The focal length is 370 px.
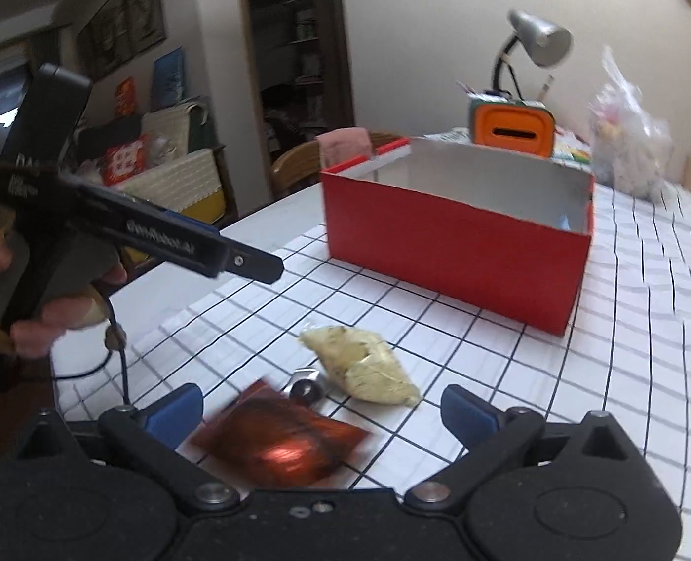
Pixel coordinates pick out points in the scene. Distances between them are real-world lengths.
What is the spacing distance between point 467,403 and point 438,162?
47.3 cm

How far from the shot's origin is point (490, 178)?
1.571 ft

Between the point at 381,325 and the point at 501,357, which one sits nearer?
the point at 501,357

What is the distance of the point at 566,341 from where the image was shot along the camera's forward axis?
0.990ft

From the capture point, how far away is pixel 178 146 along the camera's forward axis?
1895 mm

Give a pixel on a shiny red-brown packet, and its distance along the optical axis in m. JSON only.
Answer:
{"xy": [281, 447], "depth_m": 0.191}

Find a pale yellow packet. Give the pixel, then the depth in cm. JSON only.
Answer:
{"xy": [363, 365], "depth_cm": 23.7}

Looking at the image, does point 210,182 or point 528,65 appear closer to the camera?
point 528,65

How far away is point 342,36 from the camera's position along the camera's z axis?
2494 mm

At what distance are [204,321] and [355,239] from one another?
186 millimetres

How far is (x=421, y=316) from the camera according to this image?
0.350 metres

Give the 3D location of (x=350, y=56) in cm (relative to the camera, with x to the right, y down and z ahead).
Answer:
(3.3, -90.4, 129.0)

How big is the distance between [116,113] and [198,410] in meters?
3.353

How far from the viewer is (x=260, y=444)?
0.193 meters

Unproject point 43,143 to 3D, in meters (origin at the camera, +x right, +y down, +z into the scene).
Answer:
(-0.150, -0.073, 0.129)

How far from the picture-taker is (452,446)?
0.230 meters

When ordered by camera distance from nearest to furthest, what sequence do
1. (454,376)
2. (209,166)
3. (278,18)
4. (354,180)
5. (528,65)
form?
(454,376), (354,180), (528,65), (209,166), (278,18)

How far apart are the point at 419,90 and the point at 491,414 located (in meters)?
1.350

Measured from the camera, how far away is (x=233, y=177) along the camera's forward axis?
7.228ft
